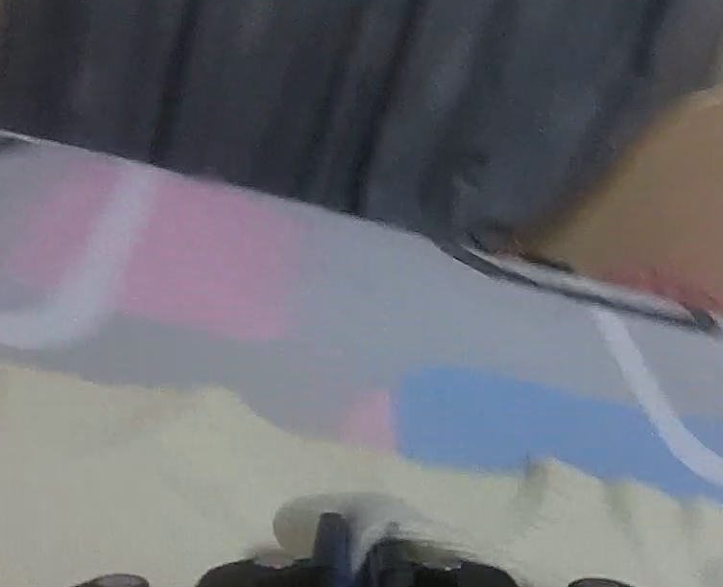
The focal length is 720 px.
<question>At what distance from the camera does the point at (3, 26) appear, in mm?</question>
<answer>1180 mm.</answer>
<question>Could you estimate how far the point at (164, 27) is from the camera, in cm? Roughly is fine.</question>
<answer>118 cm.</answer>
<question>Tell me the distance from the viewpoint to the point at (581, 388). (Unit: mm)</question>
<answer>413 mm.</answer>
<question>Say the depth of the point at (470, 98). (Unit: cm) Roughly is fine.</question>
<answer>124 cm.</answer>
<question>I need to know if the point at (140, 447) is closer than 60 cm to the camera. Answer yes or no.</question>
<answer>Yes.</answer>
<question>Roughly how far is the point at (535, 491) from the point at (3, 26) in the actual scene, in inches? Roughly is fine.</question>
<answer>51 in.</answer>
